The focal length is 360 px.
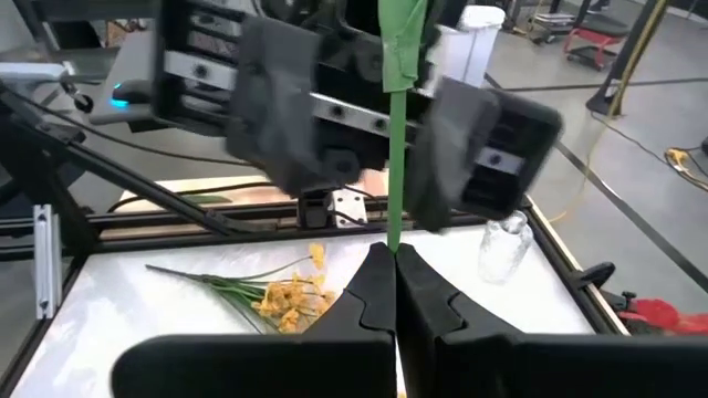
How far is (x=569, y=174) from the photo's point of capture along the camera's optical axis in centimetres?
223.2

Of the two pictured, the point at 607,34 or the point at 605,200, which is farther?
the point at 607,34

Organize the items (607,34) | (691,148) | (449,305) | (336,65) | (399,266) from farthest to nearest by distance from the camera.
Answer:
(607,34), (691,148), (336,65), (399,266), (449,305)

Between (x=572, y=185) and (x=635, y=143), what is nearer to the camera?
(x=572, y=185)

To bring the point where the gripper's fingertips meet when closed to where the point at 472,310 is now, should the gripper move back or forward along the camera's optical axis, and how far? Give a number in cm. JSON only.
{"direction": "back", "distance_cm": 4.3}

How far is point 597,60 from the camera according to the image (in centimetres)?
354.7

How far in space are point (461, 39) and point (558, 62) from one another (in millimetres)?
1560

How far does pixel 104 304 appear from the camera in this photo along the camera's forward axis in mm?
488

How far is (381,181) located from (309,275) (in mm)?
253

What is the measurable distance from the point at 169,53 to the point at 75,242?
1.725 ft

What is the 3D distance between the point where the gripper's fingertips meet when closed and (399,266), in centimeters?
2.1

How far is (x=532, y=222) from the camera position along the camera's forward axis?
61.1 centimetres

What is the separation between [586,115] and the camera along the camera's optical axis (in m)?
2.835

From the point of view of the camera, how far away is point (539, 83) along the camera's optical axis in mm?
3231

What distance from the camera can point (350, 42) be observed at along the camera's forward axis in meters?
0.158

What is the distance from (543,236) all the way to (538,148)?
0.483 m

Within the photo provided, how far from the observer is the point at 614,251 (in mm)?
1735

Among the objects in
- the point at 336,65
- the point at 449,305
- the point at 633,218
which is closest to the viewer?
the point at 449,305

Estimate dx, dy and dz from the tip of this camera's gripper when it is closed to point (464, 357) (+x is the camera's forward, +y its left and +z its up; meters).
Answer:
(-0.059, -0.004, -0.004)

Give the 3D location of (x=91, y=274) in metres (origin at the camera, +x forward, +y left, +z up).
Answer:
(0.524, 0.397, -0.110)

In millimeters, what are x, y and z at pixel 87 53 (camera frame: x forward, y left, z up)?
(2656, 2037, 1106)

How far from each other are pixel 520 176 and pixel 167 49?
0.169 metres

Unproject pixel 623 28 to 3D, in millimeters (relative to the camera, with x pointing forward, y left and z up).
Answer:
(3465, -2588, 1692)

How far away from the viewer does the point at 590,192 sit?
2094 millimetres

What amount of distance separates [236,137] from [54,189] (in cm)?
48.0

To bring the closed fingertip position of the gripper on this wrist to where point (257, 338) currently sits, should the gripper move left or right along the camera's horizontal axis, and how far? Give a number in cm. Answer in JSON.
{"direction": "left", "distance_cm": 2.1}
